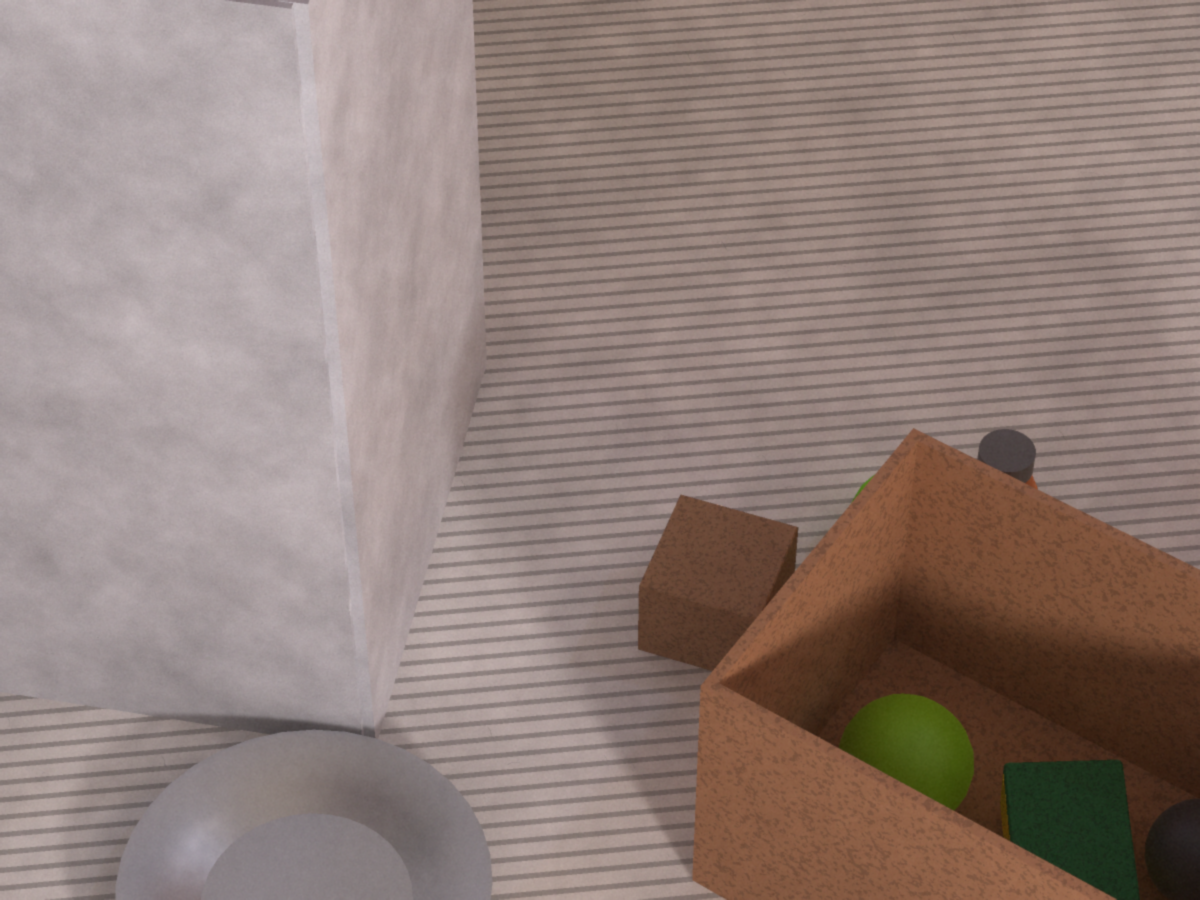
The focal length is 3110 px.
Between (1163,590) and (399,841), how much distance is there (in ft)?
1.368

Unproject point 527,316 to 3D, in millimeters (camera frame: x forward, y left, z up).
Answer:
(1888, 44, 81)

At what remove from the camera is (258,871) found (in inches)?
63.86

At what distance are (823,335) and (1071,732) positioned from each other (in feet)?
1.048

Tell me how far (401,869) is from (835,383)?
1.388 feet

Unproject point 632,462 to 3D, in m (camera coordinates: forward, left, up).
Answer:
(1.812, -0.019, -0.007)

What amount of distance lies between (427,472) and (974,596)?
308 mm

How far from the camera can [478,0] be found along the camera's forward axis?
207.8cm

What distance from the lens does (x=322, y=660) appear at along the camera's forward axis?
63.92 inches

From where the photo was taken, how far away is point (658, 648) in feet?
5.623

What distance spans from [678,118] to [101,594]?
57.3 cm

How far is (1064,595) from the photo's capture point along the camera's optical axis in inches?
63.34

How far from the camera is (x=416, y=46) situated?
1.517m

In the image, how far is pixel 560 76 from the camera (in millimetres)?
2029

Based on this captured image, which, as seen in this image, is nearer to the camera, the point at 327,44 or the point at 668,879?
the point at 327,44

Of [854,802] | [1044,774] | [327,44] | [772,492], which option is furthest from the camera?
[772,492]

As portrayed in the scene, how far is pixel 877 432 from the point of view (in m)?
1.827

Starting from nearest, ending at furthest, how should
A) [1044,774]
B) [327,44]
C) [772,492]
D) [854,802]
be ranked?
[327,44] → [854,802] → [1044,774] → [772,492]

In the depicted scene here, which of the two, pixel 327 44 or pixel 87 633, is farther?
pixel 87 633

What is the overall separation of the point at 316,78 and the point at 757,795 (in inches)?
17.23

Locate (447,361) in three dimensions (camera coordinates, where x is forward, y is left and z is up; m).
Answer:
(1.728, 0.085, 0.049)

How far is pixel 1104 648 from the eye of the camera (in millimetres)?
1618
